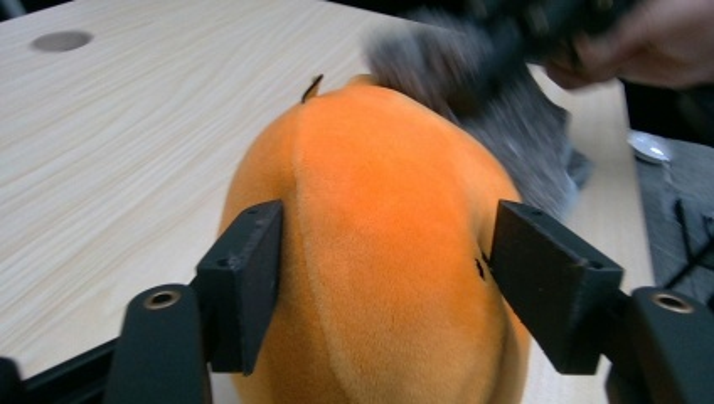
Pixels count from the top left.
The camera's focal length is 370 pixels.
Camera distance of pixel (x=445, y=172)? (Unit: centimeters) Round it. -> 10 centimeters
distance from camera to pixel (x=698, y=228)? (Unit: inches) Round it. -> 45 inches
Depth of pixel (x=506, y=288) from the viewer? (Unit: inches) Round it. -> 4 inches
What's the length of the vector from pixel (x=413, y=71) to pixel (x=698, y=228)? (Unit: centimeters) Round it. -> 146 centimeters
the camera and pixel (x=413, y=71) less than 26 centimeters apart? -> yes
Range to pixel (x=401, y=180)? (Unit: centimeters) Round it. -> 9 centimeters
